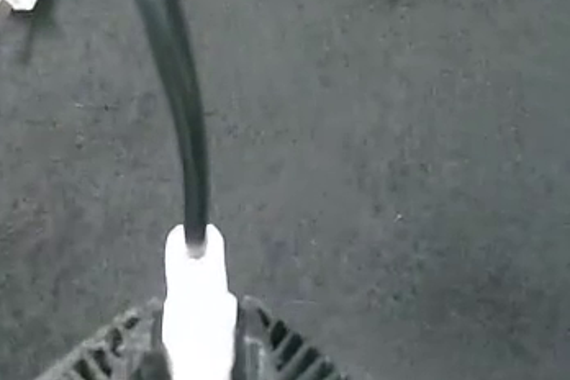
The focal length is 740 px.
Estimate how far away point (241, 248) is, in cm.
21.9
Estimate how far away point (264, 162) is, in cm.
22.4
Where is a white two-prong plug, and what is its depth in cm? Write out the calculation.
Position in the image: (200, 366)
Endpoints: (162, 337), (235, 337)
Apparent size = 235 - 162 = 73 px
True size ≈ 1.2 cm
Depth = focal length · true size / apparent size = 740 · 1.2 / 73 = 12.2 cm
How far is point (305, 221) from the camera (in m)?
0.219
